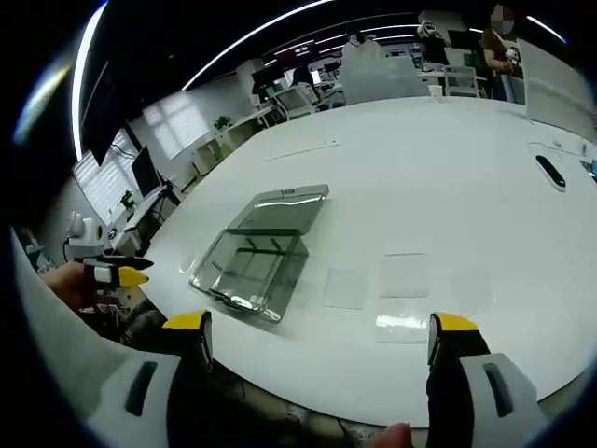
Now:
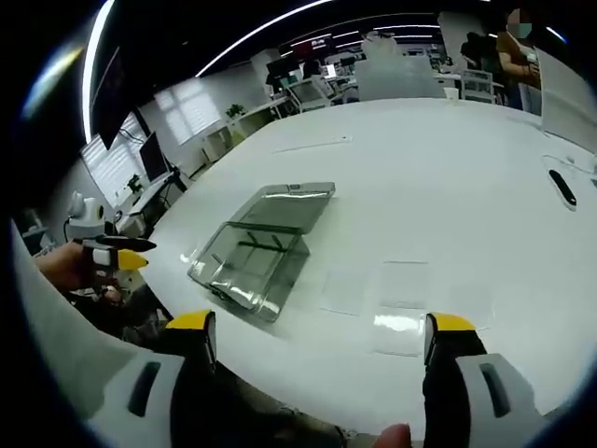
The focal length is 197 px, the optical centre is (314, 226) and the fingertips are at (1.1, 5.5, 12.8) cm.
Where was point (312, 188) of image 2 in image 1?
[307, 191]
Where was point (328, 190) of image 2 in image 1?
[322, 193]
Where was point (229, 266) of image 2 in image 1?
[230, 273]
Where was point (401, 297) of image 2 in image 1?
[402, 288]
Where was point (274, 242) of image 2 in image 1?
[273, 245]
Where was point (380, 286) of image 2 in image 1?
[381, 279]
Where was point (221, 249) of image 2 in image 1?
[221, 257]
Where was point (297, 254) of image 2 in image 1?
[296, 255]
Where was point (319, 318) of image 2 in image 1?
[323, 315]
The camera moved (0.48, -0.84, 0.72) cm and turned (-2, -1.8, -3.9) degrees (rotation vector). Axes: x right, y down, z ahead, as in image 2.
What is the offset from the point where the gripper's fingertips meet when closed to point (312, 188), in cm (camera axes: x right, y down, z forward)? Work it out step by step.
Match in image 1: (307, 191)
Lens distortion: small
With the camera's turn undone = (307, 191) rotated by (2, 1.8, 3.9) degrees = (316, 184)
Shift in x = 316 - 312 = 4 px, too small to triangulate
Estimated depth: about 34.0 cm
Right of the camera: about -0.2 cm
Down from the camera: about -6.8 cm
Offset = (right, down, depth) - fingertips = (-0.2, -6.8, 34.0) - (1.1, 5.5, 12.8) = (-1.3, -12.3, 21.2) cm
If I closed now, would that point be between the fingertips? no
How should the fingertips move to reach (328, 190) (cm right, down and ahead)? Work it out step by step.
Match in image 1: (322, 193)
Lens distortion: small
With the camera's turn undone = (322, 193) rotated by (2, 1.8, 3.9) degrees = (331, 187)
Shift in x = 331 - 328 = 3 px, too small to triangulate
Estimated depth: about 31.8 cm
Right of the camera: about 2.4 cm
Down from the camera: about -5.9 cm
Offset = (right, down, depth) - fingertips = (2.4, -5.9, 31.8) - (1.1, 5.5, 12.8) = (1.3, -11.4, 19.0) cm
If I closed now, would that point be between the fingertips? no
